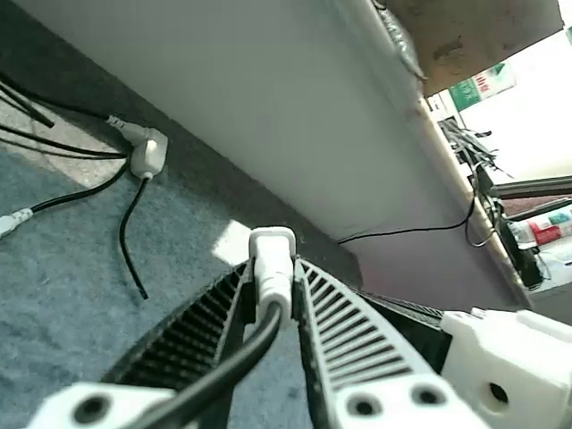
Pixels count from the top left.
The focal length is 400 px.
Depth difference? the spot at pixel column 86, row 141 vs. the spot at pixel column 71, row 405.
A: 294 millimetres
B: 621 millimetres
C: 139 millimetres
A
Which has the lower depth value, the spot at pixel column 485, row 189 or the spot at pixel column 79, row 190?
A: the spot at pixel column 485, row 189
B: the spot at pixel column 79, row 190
B
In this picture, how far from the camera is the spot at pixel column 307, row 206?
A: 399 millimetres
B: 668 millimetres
B
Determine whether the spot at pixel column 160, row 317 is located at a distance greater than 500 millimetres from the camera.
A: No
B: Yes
A
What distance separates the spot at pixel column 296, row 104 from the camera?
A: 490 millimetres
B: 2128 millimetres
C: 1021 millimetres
A
